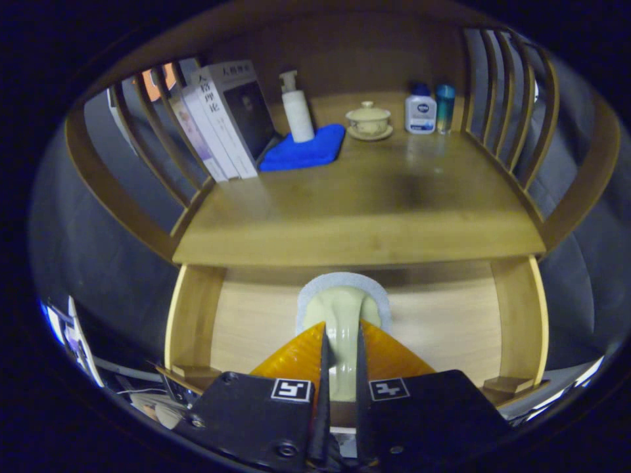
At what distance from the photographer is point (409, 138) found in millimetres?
336

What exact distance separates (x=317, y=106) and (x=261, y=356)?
1.726 feet

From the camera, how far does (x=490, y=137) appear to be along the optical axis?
228 mm

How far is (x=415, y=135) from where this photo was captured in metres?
0.34

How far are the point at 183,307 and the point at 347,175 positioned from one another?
341 mm

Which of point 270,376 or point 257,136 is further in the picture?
point 257,136

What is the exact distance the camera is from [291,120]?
351 millimetres

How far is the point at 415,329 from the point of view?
0.790 feet

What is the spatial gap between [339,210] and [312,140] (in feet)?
0.69

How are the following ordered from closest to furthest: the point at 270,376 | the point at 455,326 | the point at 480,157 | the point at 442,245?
the point at 270,376 → the point at 442,245 → the point at 455,326 → the point at 480,157

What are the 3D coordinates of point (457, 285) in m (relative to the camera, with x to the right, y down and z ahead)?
(0.212, 0.086, 0.258)

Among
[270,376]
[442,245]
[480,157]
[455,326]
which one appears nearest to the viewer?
[270,376]

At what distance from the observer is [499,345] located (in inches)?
6.80

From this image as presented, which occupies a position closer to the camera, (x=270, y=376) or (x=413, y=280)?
(x=270, y=376)

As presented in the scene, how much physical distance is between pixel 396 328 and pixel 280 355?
21.8 centimetres

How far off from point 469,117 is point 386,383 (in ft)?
1.61

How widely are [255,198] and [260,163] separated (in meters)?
0.09

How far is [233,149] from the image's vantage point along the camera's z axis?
1.012 ft

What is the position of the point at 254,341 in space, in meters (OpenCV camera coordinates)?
(-0.104, 0.190, 0.287)

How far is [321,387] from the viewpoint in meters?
0.06

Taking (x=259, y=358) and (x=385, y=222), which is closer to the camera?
(x=385, y=222)

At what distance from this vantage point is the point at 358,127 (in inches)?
12.78

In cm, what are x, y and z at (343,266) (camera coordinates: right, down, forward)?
(2.7, 3.4, 20.6)
